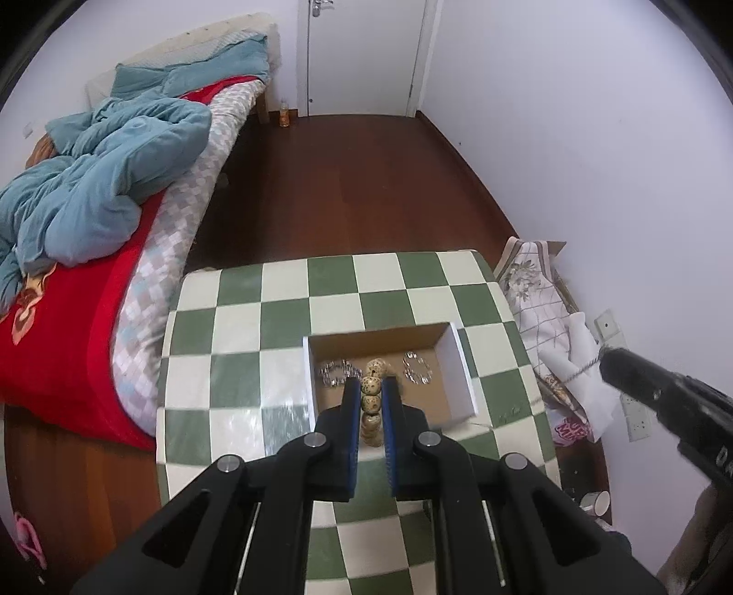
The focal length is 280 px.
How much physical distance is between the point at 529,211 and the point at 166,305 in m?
1.277

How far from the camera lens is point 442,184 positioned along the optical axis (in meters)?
1.392

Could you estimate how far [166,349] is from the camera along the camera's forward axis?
1.140 feet

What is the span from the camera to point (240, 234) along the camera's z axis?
1070 millimetres

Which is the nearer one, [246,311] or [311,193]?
[246,311]

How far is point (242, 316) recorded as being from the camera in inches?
15.42

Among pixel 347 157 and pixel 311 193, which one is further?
pixel 347 157

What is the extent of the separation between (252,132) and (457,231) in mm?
1586

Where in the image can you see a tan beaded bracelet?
[372,398]

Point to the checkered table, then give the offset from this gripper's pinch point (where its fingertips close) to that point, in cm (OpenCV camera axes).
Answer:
(238,375), offset (-17.6, 5.4, 21.5)

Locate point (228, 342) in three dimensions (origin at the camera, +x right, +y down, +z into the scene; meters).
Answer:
(-0.202, 0.046, 0.368)

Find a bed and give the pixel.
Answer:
(92, 284)

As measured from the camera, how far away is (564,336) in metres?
0.677

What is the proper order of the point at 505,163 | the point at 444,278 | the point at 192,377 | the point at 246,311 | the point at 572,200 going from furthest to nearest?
the point at 505,163, the point at 572,200, the point at 444,278, the point at 246,311, the point at 192,377

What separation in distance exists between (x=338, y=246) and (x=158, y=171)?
75.5 cm

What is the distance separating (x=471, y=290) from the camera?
0.456 meters

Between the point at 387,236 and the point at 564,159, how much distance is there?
795 millimetres

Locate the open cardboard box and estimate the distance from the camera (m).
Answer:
(451, 380), 0.340 m

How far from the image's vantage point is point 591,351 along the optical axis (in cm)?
58.5

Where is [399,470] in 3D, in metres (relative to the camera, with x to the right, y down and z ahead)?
(0.009, 0.045, 0.070)

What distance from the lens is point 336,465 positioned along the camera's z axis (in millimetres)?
74
